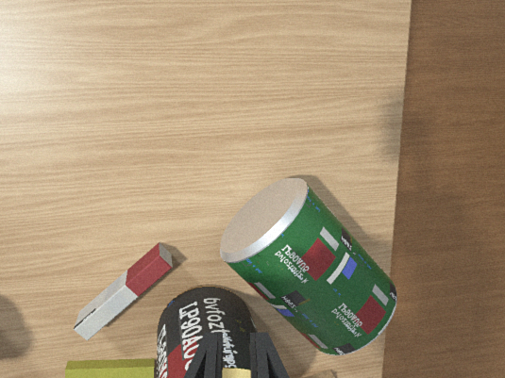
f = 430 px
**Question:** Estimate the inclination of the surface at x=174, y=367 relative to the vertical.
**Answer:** About 0°

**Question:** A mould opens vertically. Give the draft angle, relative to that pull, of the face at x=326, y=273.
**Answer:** About 80°

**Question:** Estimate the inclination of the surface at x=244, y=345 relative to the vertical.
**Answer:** About 0°

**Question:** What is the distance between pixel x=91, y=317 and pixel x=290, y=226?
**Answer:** About 5.9 in

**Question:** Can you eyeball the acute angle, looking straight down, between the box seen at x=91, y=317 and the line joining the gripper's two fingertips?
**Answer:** About 40°

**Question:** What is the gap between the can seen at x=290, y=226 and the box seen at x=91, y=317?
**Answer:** About 1.3 in

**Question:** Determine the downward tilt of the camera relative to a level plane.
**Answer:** About 72°

